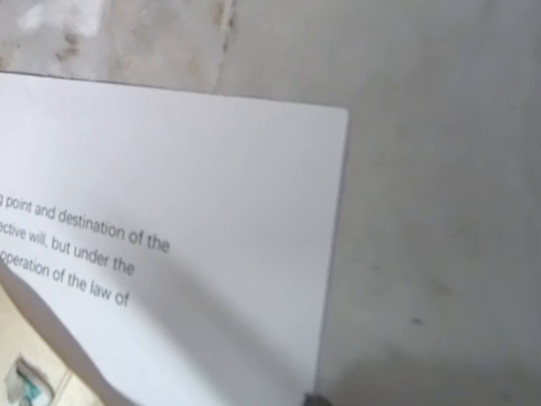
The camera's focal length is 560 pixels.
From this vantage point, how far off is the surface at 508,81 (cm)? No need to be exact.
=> 10 centimetres
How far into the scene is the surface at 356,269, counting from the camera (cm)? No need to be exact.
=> 11 centimetres
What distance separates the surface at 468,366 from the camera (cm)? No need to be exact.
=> 10 centimetres
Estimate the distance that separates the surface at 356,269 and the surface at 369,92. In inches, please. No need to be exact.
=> 1 inch
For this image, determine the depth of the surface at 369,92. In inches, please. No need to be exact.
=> 4 inches
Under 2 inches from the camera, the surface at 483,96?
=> no
